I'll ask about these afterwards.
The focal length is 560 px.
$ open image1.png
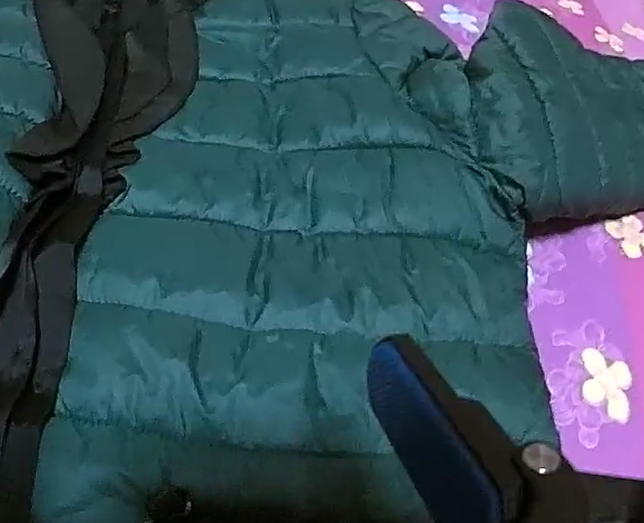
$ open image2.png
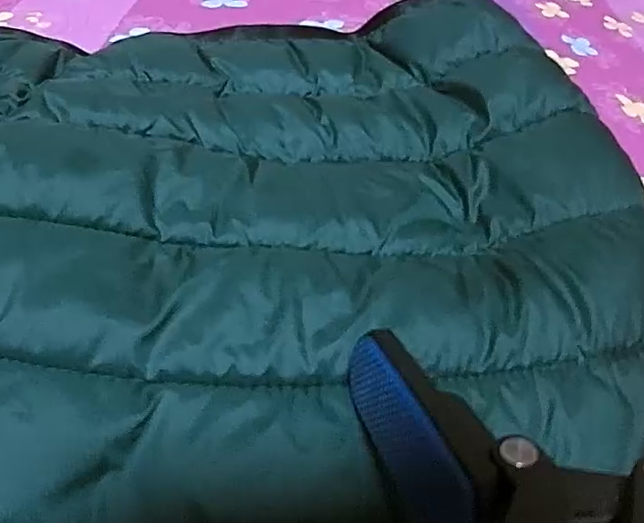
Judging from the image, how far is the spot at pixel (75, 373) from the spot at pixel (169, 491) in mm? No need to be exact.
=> About 34 millimeters.
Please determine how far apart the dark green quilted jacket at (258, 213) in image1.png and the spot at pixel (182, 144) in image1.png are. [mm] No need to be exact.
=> About 54 millimeters.
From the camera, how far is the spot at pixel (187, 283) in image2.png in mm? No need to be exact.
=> About 134 millimeters.
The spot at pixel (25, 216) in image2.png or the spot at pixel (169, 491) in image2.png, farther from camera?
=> The spot at pixel (25, 216) in image2.png.
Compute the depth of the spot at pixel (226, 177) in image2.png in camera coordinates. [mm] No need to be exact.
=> About 162 millimeters.
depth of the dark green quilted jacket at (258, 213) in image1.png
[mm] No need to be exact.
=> About 250 millimeters.
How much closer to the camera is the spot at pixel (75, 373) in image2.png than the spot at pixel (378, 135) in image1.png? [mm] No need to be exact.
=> 161 millimeters.
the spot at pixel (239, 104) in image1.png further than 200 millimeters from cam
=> Yes.
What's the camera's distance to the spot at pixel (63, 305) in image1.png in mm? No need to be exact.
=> About 196 millimeters.
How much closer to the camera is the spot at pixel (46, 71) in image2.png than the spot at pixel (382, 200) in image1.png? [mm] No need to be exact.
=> 60 millimeters.
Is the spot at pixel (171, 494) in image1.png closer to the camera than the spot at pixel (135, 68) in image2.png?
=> Yes.
